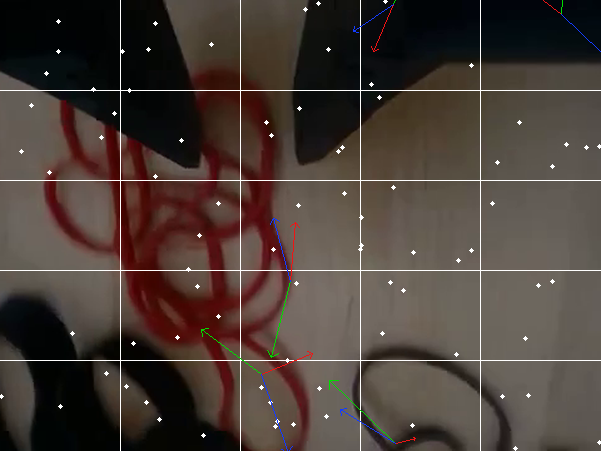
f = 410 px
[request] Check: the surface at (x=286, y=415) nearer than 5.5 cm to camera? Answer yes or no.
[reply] no
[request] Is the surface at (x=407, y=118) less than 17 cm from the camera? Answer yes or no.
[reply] yes
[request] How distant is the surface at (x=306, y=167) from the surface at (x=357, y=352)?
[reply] 5.1 cm
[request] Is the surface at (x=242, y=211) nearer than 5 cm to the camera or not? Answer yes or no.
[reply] no
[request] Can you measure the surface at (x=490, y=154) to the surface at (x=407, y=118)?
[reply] 2.0 cm
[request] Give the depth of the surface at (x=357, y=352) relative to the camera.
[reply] 10.8 cm
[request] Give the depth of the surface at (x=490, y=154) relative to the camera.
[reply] 9.4 cm
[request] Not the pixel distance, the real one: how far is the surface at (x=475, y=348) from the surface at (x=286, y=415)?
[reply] 5.4 cm
